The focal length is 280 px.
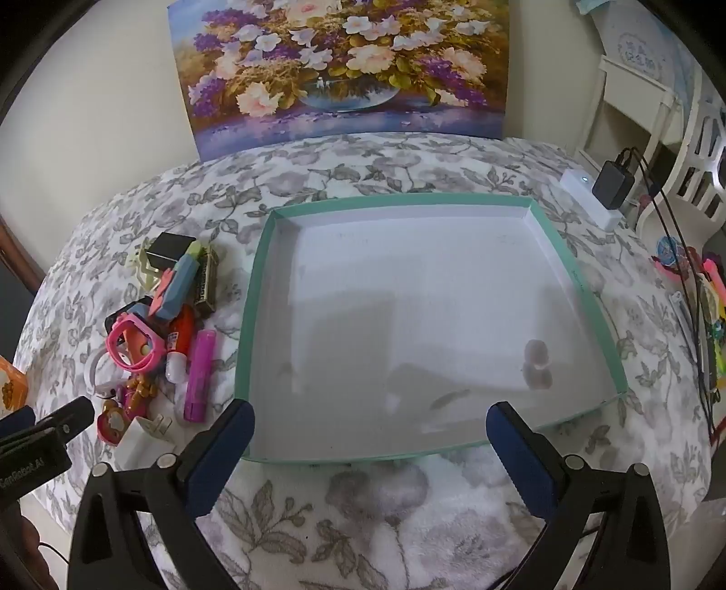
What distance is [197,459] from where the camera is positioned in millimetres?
65

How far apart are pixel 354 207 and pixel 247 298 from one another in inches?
5.58

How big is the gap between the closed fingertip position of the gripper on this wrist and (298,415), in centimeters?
8.3

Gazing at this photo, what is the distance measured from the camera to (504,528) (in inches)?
5.34

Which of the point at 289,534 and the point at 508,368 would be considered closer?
the point at 289,534

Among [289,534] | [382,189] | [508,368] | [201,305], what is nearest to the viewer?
[289,534]

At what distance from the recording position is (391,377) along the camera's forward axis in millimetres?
198

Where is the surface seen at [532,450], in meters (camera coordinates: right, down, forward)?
(0.051, 0.041, 0.069)

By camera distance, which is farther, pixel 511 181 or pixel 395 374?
pixel 511 181

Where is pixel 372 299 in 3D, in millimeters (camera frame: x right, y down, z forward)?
(4, -17, 233)

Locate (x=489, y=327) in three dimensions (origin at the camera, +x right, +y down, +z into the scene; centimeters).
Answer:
(10.0, 0.7, 21.4)

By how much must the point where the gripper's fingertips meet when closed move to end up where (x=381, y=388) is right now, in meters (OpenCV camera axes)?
(0.008, 0.013, 0.065)

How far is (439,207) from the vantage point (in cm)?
27.3

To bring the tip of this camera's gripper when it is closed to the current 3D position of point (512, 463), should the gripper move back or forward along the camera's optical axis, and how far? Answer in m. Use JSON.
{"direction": "back", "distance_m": 0.050}

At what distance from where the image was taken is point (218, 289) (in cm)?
25.2

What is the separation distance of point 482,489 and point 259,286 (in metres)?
0.235

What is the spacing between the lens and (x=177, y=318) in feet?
0.701

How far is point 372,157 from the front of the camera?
361 mm

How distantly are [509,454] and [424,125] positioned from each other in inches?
20.13

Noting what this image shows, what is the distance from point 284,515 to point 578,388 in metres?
0.247

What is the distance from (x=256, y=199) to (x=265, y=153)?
156 mm

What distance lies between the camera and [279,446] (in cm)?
17.6

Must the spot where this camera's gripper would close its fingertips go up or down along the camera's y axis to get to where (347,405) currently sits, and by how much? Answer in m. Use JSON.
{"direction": "down", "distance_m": 0.024}

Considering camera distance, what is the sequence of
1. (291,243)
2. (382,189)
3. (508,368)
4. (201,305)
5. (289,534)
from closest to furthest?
(289,534), (508,368), (201,305), (291,243), (382,189)

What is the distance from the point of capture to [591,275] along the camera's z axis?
0.793 ft

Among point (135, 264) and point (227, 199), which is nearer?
point (135, 264)

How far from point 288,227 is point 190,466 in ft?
0.850
